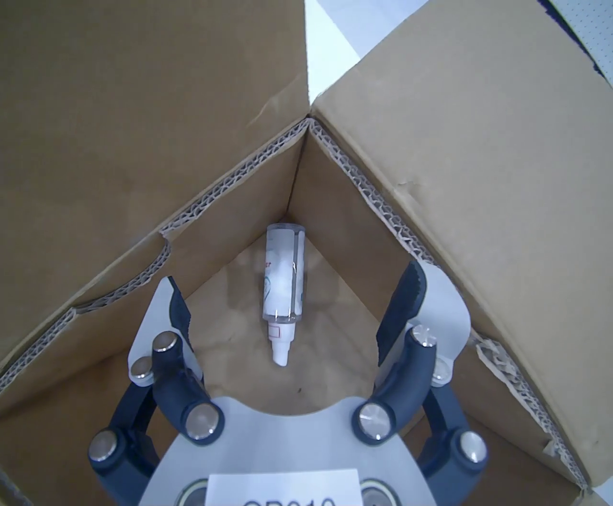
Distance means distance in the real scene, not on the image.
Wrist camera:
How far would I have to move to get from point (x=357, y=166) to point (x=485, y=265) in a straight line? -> 7.7 centimetres
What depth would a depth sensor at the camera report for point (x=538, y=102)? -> 9.9 centimetres
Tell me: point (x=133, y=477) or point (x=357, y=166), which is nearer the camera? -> Point (x=133, y=477)
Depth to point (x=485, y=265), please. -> 10.7 centimetres
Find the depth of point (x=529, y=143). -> 10.1 centimetres
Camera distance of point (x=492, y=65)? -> 10.0 centimetres
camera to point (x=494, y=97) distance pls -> 10.1 centimetres
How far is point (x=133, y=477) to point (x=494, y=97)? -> 19.4 centimetres
